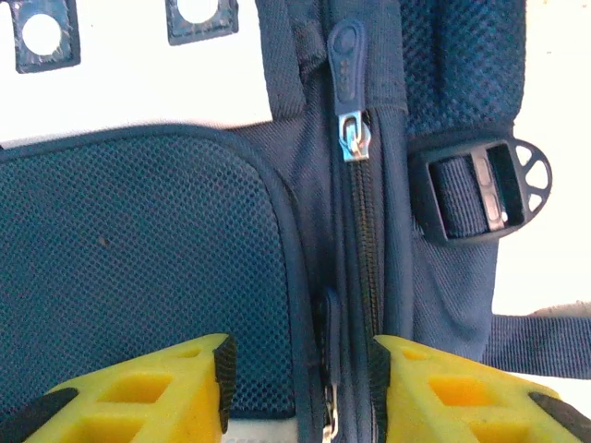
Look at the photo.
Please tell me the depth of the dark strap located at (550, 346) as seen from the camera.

145 mm

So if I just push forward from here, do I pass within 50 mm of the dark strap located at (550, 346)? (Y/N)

N

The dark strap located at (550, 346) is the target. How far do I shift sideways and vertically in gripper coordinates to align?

102 mm right, then 37 mm down

